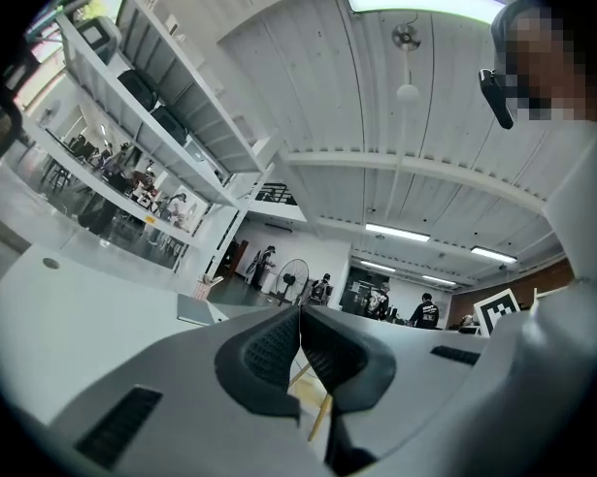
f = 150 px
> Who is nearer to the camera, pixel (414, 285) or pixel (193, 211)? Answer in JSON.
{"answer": "pixel (193, 211)"}
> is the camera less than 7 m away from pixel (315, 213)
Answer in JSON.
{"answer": true}
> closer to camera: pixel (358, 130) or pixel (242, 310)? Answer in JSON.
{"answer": "pixel (358, 130)"}
